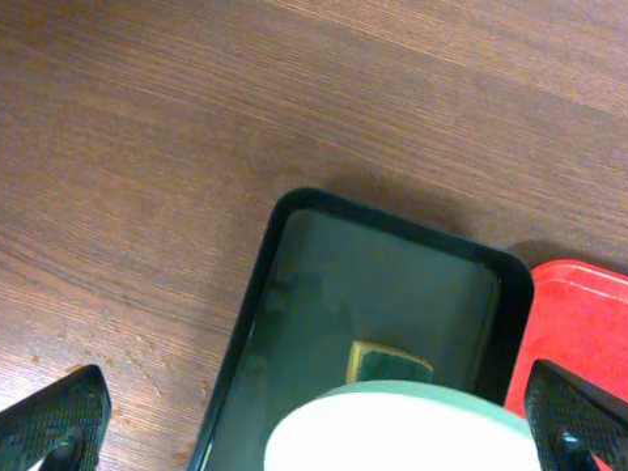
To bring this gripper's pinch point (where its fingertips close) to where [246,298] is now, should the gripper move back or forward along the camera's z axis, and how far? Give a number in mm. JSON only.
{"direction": "forward", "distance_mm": 200}

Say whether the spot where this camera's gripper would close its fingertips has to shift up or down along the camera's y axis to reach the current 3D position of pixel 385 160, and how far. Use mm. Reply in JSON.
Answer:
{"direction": "up", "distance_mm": 94}

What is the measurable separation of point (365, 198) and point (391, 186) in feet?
0.076

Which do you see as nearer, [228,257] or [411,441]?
[411,441]

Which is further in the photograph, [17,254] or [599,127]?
[599,127]

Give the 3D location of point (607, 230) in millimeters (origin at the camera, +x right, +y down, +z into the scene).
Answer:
(239, -4, 339)

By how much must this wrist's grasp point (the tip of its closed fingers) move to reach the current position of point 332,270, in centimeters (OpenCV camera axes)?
(1.4, -0.7, 22.9)

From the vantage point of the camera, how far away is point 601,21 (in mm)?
364

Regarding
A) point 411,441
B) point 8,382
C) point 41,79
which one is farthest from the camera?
point 41,79

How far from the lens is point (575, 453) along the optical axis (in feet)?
0.267

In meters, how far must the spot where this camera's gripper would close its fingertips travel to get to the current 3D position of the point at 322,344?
0.228

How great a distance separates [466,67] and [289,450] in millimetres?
320

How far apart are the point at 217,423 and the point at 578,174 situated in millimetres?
344

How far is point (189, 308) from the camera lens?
1.057 feet

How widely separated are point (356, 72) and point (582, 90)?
0.194 m

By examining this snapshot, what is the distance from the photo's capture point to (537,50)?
35.8cm

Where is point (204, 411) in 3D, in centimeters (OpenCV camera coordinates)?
(-8.0, 13.0, 31.3)

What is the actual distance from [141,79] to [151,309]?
0.185 metres

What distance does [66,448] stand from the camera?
0.272 ft

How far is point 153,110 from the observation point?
0.342 meters

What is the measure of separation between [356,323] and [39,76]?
321 millimetres

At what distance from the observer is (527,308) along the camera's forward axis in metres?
0.291

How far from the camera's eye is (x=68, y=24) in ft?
1.151

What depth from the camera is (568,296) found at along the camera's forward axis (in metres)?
0.328

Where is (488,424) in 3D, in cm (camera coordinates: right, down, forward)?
(6.7, 7.2, 16.0)

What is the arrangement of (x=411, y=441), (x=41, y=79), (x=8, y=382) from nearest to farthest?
1. (x=411, y=441)
2. (x=8, y=382)
3. (x=41, y=79)

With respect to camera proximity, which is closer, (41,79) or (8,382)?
(8,382)
